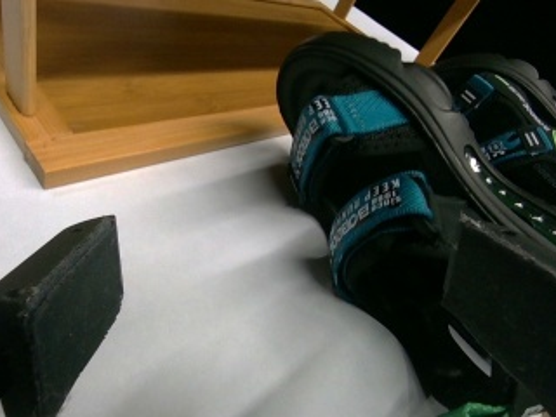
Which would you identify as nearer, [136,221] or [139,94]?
[136,221]

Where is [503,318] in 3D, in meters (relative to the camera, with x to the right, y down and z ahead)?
(0.046, 0.022, 0.080)

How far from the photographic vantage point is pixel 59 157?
14.9 cm

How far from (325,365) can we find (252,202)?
0.283 feet

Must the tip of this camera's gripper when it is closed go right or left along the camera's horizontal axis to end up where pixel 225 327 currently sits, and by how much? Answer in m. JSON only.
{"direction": "left", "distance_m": 0.021}

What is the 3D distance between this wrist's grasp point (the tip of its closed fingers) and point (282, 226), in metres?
0.080

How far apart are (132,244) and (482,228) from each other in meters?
0.121

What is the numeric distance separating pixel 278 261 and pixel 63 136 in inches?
4.37

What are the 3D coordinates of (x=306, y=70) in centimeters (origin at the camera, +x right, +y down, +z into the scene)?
(1.4, -6.8, 18.8)

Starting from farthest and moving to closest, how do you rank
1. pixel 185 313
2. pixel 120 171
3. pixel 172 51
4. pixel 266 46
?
pixel 266 46, pixel 172 51, pixel 120 171, pixel 185 313

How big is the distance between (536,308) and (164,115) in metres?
0.188

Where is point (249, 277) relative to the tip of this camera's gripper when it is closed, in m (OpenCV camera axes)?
(-0.014, 0.022, 0.049)

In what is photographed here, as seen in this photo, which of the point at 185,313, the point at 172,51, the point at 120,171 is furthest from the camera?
the point at 172,51

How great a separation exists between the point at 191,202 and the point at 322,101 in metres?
0.075

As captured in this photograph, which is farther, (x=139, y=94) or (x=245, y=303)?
(x=139, y=94)

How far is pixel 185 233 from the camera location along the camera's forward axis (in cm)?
16.4

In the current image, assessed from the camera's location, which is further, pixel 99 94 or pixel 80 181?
pixel 99 94

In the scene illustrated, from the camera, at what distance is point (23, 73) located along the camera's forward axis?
14.7cm

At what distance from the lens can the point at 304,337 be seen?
6.09 inches

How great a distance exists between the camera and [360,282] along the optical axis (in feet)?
0.543

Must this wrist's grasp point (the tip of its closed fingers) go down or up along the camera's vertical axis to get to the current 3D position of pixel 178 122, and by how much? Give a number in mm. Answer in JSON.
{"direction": "up", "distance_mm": 54}

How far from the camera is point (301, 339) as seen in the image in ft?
0.502

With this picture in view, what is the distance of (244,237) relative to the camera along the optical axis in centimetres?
17.7

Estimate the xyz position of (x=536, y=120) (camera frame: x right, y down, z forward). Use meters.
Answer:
(0.184, -0.063, 0.283)

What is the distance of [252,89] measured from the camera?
0.273 meters

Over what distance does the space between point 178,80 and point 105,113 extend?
66 millimetres

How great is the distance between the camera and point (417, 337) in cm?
16.8
